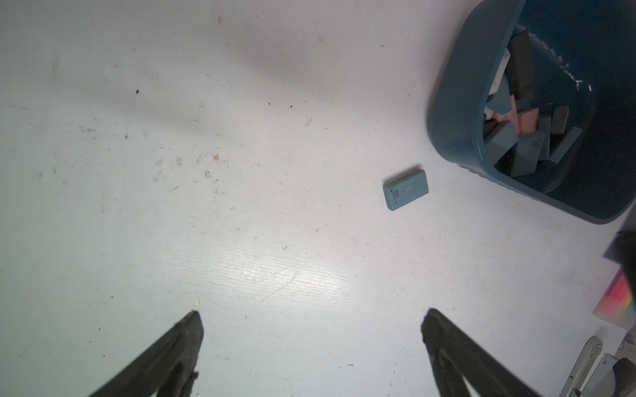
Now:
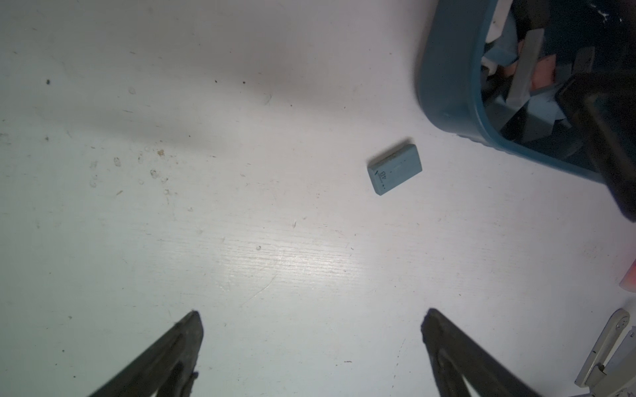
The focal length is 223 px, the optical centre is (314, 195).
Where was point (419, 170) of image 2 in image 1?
[426, 192]
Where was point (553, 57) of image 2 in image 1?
[536, 110]
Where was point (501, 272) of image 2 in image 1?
[490, 291]
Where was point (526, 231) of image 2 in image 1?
[513, 255]
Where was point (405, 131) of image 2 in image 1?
[416, 158]
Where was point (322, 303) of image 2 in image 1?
[333, 305]
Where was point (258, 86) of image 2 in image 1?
[302, 110]
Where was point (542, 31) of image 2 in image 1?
[527, 89]
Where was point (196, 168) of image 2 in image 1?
[243, 173]
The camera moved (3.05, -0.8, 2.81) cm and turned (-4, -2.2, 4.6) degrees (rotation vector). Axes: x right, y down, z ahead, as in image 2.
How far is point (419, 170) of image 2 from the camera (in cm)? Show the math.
In image 1: (426, 192)
Lens distortion: small
Without the rotation = (426, 192) rotated by (4, 2.2, -4.6) degrees = (436, 167)
Disparity in x = 436 - 419 = 17 px
Pixels from centre = 436 - 314 = 122 px
Depth = (focal length * move right - pixels from centre * move ahead) / disparity = (223 * 3.05 - 122 * 2.81) / 17 = (680.15 - 342.82) / 17 = 337.33 / 17 = 19.8 cm
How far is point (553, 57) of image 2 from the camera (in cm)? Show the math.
In image 1: (536, 110)
Lens distortion: small, but non-square pixels can throw off triangulation
Depth ≈ 19.6 cm
